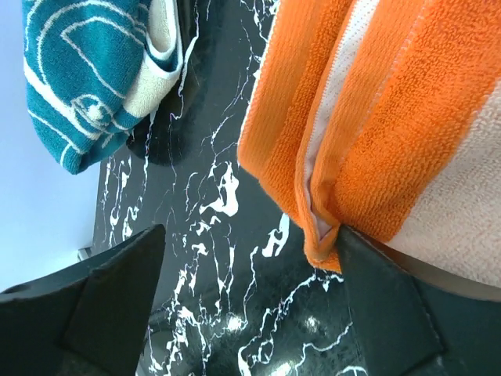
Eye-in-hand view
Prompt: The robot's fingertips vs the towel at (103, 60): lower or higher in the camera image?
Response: The robot's fingertips are lower in the camera image.

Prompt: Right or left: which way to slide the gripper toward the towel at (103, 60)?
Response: Relative to my fingers, the towel at (103, 60) is on my left.

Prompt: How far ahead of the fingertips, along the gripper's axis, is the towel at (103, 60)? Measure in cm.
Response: Ignoring sideways offset, the towel at (103, 60) is ahead of the fingertips along the approach axis by 15.3 cm.

